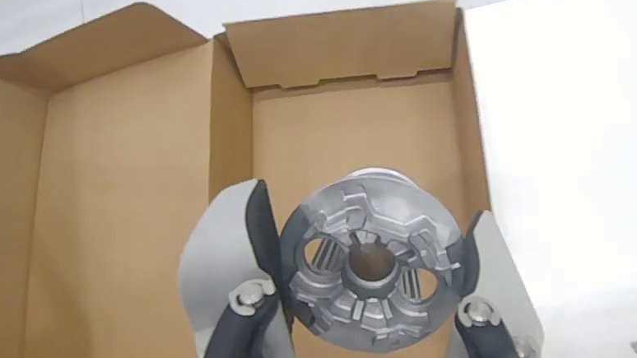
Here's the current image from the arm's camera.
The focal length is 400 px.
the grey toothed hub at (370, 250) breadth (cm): 5.5
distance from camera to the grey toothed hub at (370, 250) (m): 0.122
